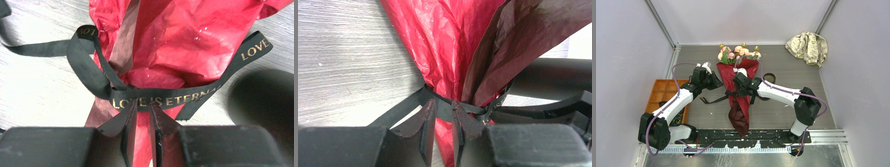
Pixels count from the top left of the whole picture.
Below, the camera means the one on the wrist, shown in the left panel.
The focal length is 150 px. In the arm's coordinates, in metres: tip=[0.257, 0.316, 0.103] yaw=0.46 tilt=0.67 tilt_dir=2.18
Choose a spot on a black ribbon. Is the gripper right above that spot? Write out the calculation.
Black ribbon: pixel (166, 101)
Where the gripper would land: (142, 103)
Gap right in the picture: about 0.024 m
Gap up in the picture: about 0.004 m
Picture right, in the arm's axes = (cos(yaw), sin(yaw)) = (cos(0.46), sin(0.46)) = (0.896, 0.444)
Picture up, in the arm's axes = (-sin(yaw), cos(yaw)) = (-0.444, 0.896)
Move = gap right * picture right + gap up * picture up = 0.024 * (0.896, 0.444) + 0.004 * (-0.444, 0.896) = (0.020, 0.014) m
New position = tip + move = (0.257, 0.316) + (0.020, 0.014) = (0.277, 0.330) m
Length of the move = sqrt(0.020^2 + 0.014^2) = 0.024 m
Lined up (within 0.02 m)? 0.024 >= 0.02, so no
